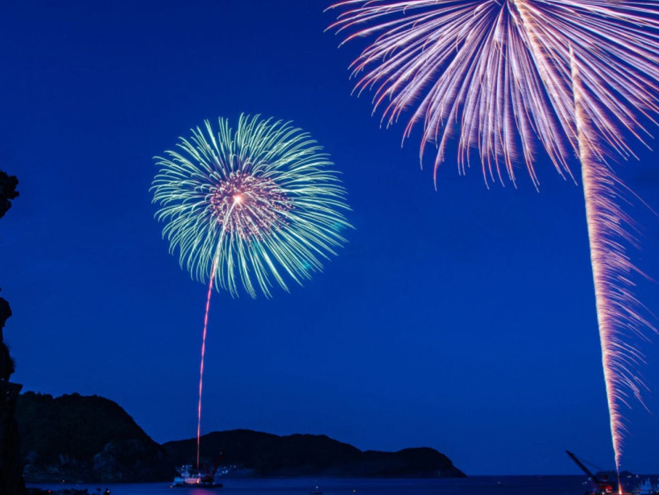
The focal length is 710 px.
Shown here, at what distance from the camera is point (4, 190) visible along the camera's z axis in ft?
168

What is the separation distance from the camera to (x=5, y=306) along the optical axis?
49348 millimetres

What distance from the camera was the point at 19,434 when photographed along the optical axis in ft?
157

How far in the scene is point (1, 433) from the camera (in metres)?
44.8

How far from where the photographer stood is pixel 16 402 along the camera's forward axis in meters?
48.0
